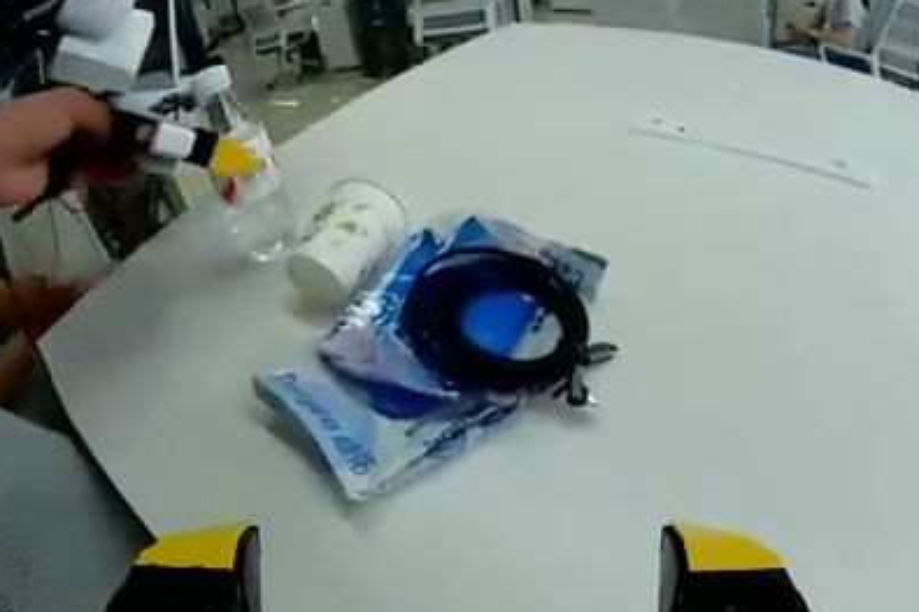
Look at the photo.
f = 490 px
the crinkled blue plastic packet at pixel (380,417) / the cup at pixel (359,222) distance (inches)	5.6
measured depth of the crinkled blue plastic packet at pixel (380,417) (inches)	10.7
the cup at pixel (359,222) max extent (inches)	3.9
